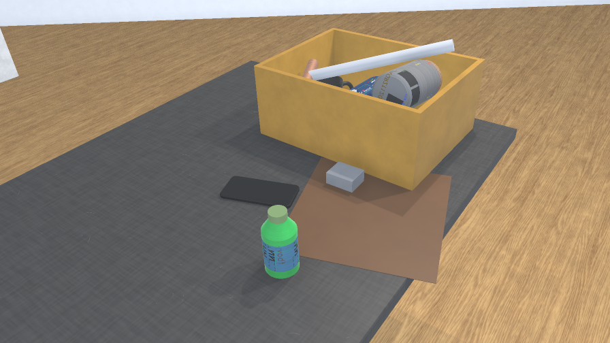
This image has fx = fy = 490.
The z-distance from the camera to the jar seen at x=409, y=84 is 36.0 inches.
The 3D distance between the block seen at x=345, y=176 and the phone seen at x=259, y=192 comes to 6.7 inches.
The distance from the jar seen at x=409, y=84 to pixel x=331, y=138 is 8.1 inches.
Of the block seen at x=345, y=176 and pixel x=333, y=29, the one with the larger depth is pixel x=333, y=29.
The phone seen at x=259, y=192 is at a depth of 38.2 inches.
